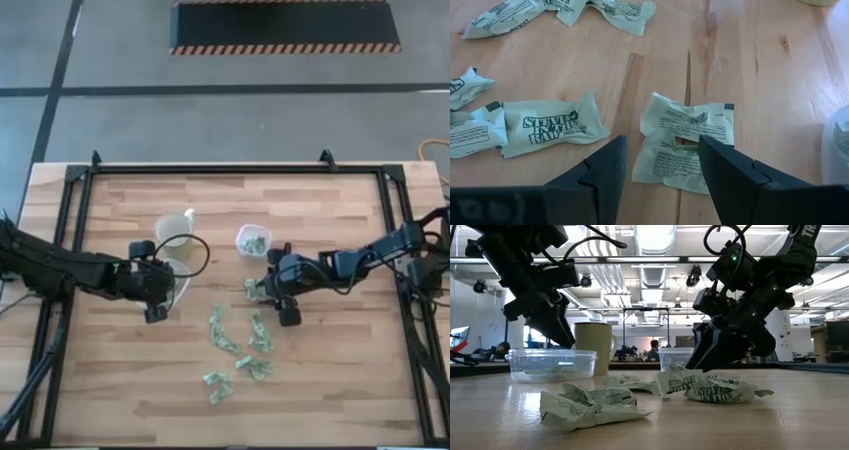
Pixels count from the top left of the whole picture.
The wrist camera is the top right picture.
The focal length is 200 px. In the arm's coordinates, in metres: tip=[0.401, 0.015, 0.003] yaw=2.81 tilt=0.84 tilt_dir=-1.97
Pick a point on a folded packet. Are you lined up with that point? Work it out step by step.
Folded packet: at (684, 165)
Spot straight below the gripper: (667, 146)
Error right in the image ≈ 0.010 m
Error up in the image ≈ -0.009 m
Image right, in the arm's axes = (cos(yaw), sin(yaw)) = (cos(2.81), sin(2.81)) = (-0.946, 0.326)
Image up, in the arm's axes = (-sin(yaw), cos(yaw)) = (-0.326, -0.946)
Move = error right × image right + error up × image up = 0.010 × (-0.946, 0.326) + (-0.009) × (-0.326, -0.946) = (-0.007, 0.012) m
Goal = tip + move = (0.401, 0.015) + (-0.007, 0.012) = (0.394, 0.027) m
Length of the move = √((-0.007)² + 0.012²) = 0.014 m
Lined up (within 0.02 m)? 0.014 < 0.02, so yes
